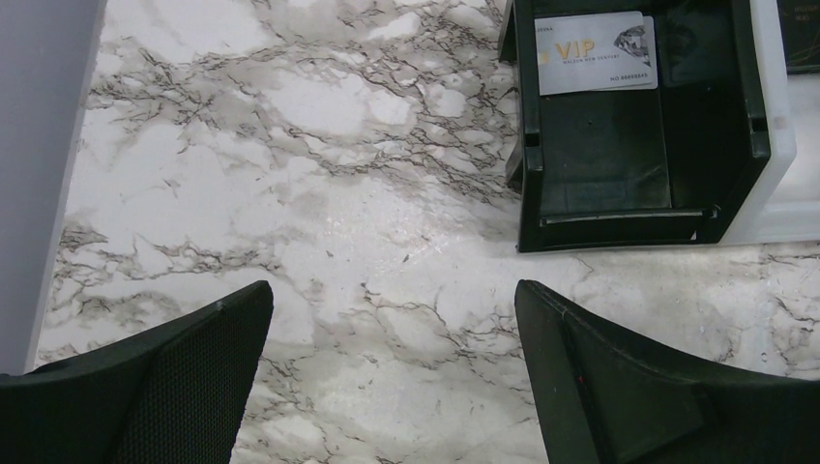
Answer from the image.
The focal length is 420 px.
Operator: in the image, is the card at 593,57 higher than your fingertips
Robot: yes
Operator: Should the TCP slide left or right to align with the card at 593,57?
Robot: right
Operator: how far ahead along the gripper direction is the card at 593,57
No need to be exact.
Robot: roughly 20 centimetres
